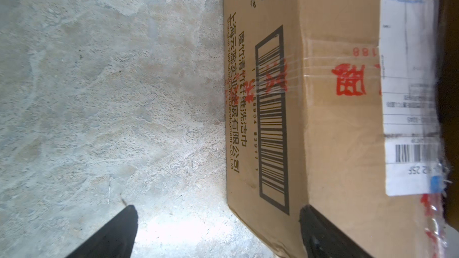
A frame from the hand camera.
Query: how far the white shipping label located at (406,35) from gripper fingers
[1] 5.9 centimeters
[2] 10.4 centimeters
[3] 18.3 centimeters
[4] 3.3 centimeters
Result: [3]
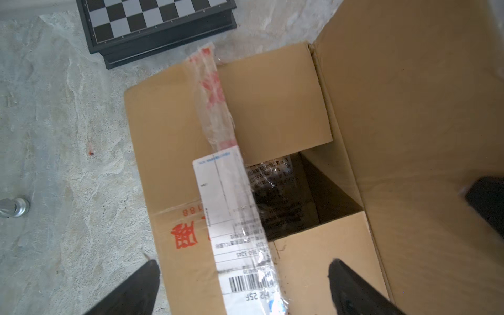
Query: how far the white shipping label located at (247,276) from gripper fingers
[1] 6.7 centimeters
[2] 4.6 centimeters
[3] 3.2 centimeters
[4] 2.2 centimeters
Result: [1]
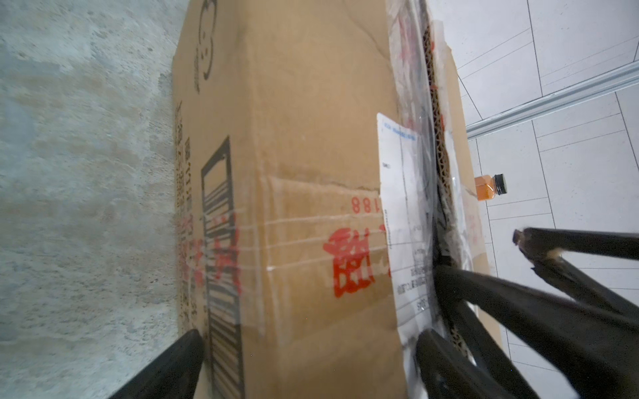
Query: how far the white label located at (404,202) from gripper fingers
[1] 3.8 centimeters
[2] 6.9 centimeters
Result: [2]
